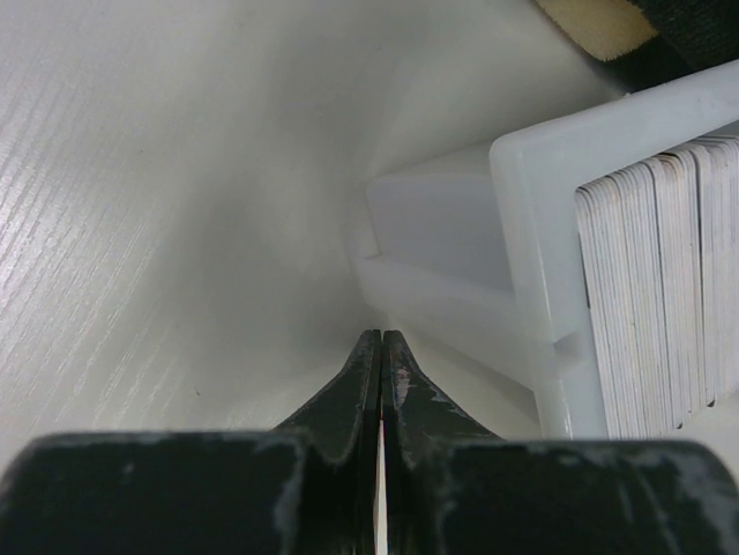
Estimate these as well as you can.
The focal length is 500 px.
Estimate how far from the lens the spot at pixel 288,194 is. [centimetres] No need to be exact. Roughly 13 cm from the viewpoint.
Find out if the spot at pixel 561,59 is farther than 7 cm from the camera Yes
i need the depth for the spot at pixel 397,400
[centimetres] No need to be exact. Estimated at 9 cm.
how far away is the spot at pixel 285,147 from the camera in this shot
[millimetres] About 132 mm.
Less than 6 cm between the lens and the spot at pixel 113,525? Yes
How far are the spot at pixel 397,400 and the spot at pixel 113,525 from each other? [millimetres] They're about 64 mm apart.
